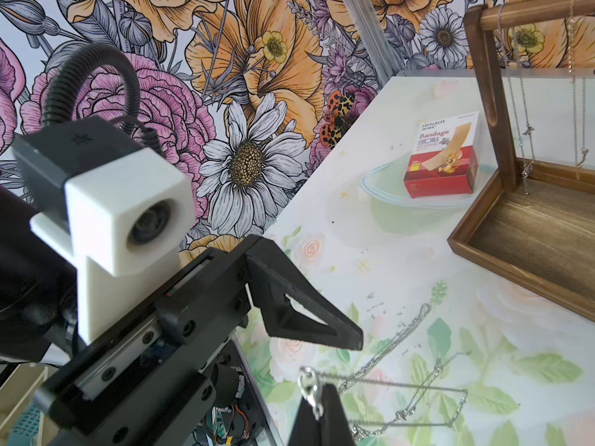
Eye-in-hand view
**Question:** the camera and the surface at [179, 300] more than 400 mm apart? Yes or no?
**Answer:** no

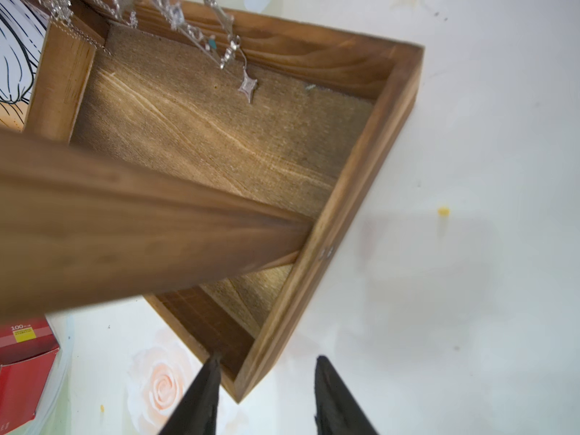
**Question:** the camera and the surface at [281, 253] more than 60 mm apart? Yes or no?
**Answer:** yes

